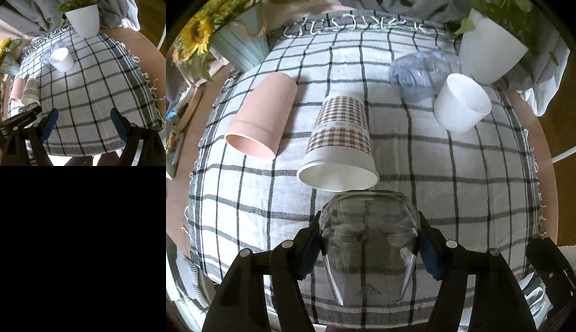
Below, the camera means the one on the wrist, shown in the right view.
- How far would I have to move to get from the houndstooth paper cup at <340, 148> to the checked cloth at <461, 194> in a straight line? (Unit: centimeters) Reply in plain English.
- Straight-line distance, the houndstooth paper cup at <340, 148> to the checked cloth at <461, 194>: 15.8 centimeters.
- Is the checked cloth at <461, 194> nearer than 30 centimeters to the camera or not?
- yes
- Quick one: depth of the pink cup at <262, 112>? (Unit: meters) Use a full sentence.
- The depth of the pink cup at <262, 112> is 0.135 meters.
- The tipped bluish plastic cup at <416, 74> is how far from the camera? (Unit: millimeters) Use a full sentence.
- The tipped bluish plastic cup at <416, 74> has a depth from the camera of 158 millimeters.
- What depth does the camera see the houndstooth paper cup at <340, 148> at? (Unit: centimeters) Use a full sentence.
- The distance between the lens and the houndstooth paper cup at <340, 148> is 11.6 centimeters.
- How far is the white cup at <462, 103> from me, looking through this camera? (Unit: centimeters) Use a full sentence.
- The camera is separated from the white cup at <462, 103> by 14.1 centimeters.
